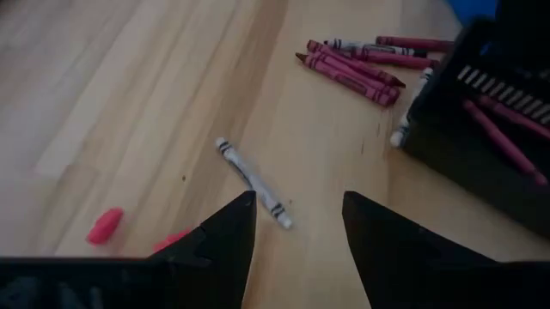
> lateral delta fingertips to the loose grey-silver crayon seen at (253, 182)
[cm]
3 left
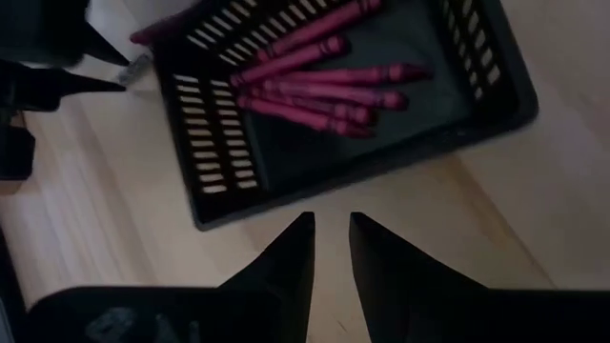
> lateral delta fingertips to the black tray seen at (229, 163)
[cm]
6 left
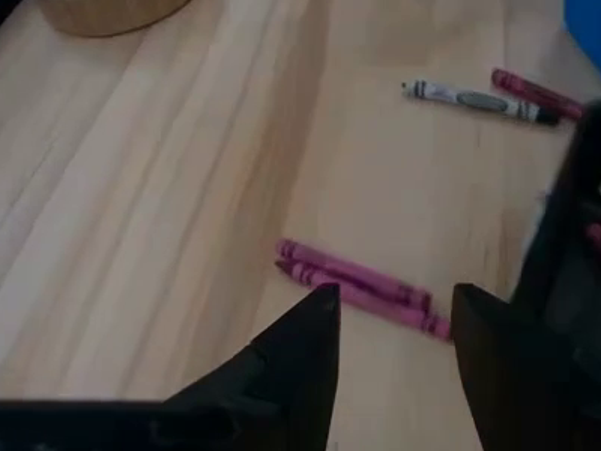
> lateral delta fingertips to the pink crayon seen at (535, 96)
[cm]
9 right
